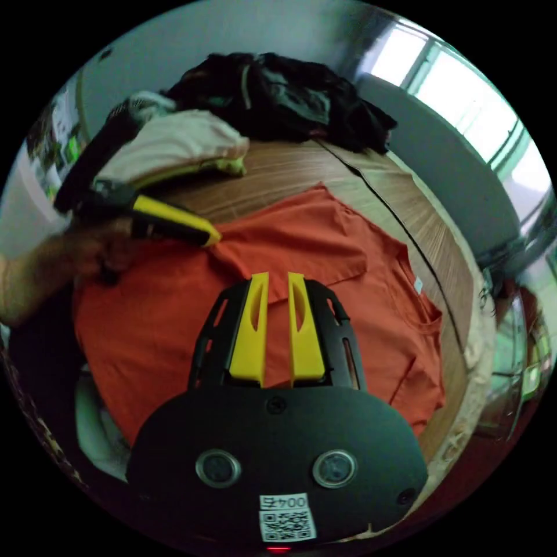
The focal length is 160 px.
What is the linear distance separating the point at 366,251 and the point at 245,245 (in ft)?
0.747

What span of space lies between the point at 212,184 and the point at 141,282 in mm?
214

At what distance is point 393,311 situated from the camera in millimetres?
251

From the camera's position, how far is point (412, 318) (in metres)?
0.260

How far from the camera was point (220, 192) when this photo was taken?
0.838 feet

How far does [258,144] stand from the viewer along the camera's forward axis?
0.350 metres

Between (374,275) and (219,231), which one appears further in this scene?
(374,275)

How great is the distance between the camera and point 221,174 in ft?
0.898

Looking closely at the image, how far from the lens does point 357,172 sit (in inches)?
15.98

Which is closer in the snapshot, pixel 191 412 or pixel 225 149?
pixel 191 412

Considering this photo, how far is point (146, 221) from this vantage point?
12.1 cm

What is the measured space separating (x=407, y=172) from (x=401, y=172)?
0.147 meters

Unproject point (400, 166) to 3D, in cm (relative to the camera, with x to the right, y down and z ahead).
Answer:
(69.3, -65.8, 62.2)

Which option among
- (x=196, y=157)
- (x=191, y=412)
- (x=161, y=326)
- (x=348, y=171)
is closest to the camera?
(x=191, y=412)

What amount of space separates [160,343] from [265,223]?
220 mm

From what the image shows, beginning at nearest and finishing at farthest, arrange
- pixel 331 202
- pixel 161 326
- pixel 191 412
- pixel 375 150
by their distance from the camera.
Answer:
pixel 191 412 → pixel 161 326 → pixel 331 202 → pixel 375 150

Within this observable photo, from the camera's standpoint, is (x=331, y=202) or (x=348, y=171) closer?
(x=331, y=202)

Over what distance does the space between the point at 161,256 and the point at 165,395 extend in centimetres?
18.1

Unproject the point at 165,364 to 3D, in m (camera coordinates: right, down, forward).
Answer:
(-0.135, 0.096, 0.148)

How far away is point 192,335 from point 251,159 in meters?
0.382

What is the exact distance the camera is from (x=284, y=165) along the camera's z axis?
12.89 inches

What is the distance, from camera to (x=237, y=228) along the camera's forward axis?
225 millimetres

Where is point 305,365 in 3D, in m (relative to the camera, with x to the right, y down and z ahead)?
(0.011, 0.035, 0.063)
